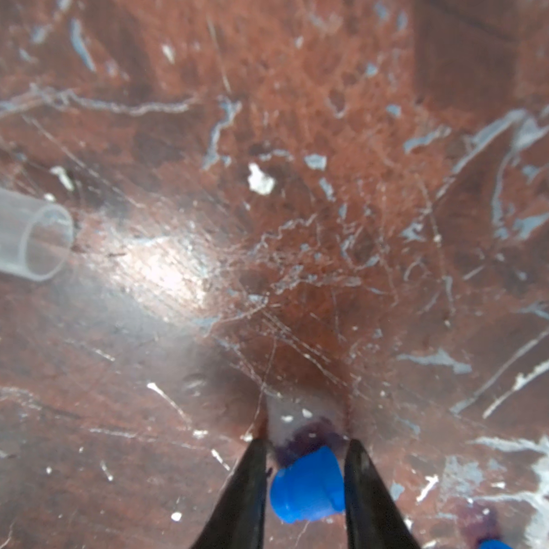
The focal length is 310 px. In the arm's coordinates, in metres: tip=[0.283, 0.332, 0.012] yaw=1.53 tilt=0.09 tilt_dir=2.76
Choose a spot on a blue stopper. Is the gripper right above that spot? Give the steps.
Blue stopper: pixel (308, 485)
Spot straight below the gripper: (304, 453)
Gap right in the picture: about 0.001 m
Gap up in the picture: about -0.003 m
Picture right, in the arm's axes = (cos(yaw), sin(yaw)) = (cos(1.53), sin(1.53)) = (0.041, 0.999)
Picture up, in the arm's axes = (-sin(yaw), cos(yaw)) = (-0.999, 0.041)
Move = gap right * picture right + gap up * picture up = 0.001 * (0.041, 0.999) + (-0.003) * (-0.999, 0.041) = (0.003, 0.001) m
New position = tip + move = (0.283, 0.332) + (0.003, 0.001) = (0.286, 0.333) m
Distance to move = sqrt(0.003^2 + 0.001^2) = 0.003 m
Lined up (within 0.02 m)? 0.003 < 0.02, so yes
